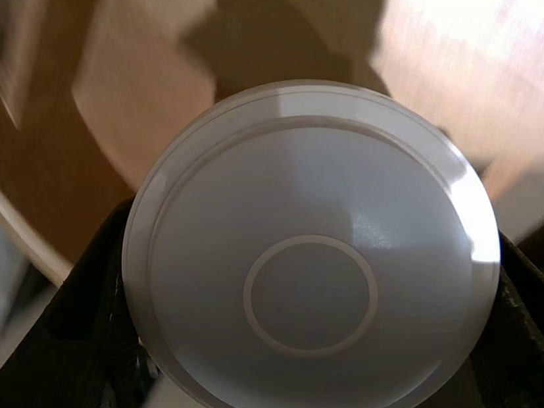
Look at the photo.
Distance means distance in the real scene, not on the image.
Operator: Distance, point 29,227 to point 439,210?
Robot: 25.8 cm
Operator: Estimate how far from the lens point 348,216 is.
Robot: 7.5 cm
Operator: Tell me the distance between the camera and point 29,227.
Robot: 25.8 cm
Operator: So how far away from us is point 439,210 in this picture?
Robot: 7.6 cm
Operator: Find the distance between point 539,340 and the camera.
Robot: 7.1 cm
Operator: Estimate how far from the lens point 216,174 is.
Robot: 7.5 cm
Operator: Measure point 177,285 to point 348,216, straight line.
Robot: 3.3 cm
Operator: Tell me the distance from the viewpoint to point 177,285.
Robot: 7.7 cm
